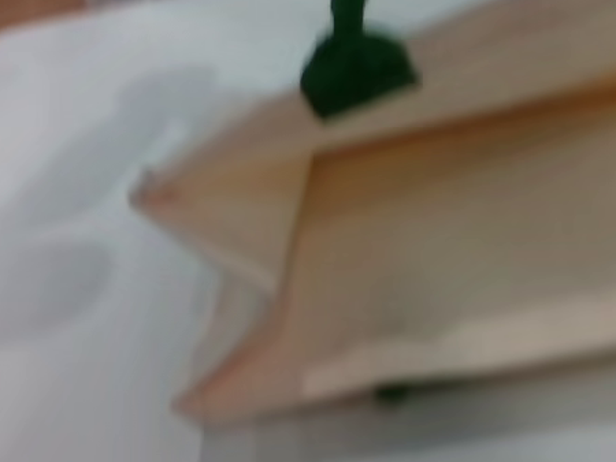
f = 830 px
depth of pixel 375,459
Answer in m.
=> 0.325 meters.
What distance separates pixel 119,283 from the camera in m?
=> 0.441 meters.
How far is pixel 512,115 from me, looking through this camera in m?
=> 0.470 meters.
closest to cam between pixel 8,342 and pixel 373,10?
=> Pixel 8,342.
I'm wondering how far pixel 8,342 is from pixel 375,459. Answer in m.
=> 0.201 meters.
How far away does pixel 351,298 sit from the point where this was shot in m?
=> 0.381 meters.
